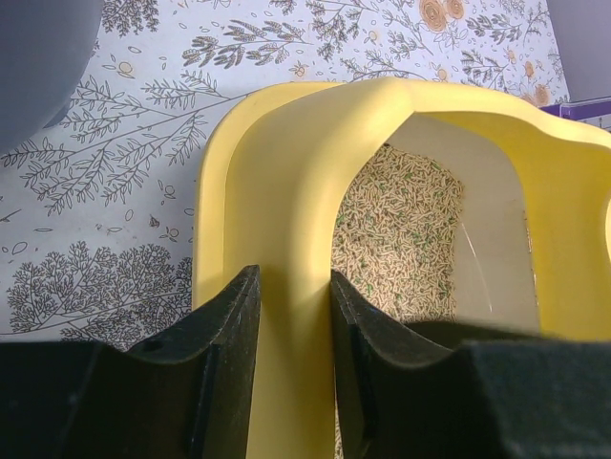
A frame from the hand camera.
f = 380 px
1. Is it the case that the spot at pixel [16, 379] lies farther from the camera than the spot at pixel [417, 296]?
no
2. Depth reading at the spot at pixel [96, 338]? Answer in metres.
about 0.221 m
3. What's the range from the camera to the spot at pixel [95, 73]? Answer in metres.
about 0.231 m
4. Okay, the spot at pixel [92, 139] versus the spot at pixel [291, 51]: which one's closer to the camera?
the spot at pixel [92, 139]
5. Let me know the depth of the spot at pixel [96, 104]. Answer in metres.
about 0.230 m
6. How far are the spot at pixel [291, 51] and the spot at pixel [96, 104] from each other? Answer in metres.
about 0.155 m
7. I need the actual distance from the spot at pixel [417, 296] to the spot at pixel [96, 338], not the on-screen one. Answer in metres.
about 0.256 m
